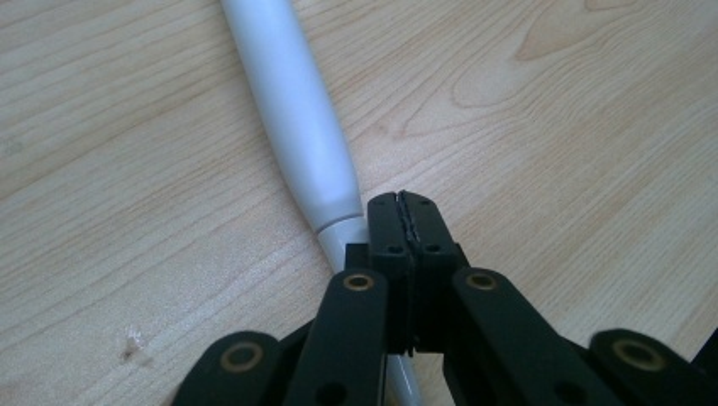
Tell me the distance between the camera and the surface at (102,119).
Answer: approximately 129 millimetres
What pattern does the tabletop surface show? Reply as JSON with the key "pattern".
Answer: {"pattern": "wood grain"}
Estimate depth: the long white plastic tube at (292,119).
Answer: approximately 120 millimetres
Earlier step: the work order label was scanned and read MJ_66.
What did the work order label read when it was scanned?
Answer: MJ_66
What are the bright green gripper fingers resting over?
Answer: The gripper is black, not green; it's over a pale, slender object.
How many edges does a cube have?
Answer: Twelve edges
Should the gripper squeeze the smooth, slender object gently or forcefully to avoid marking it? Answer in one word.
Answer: Gently
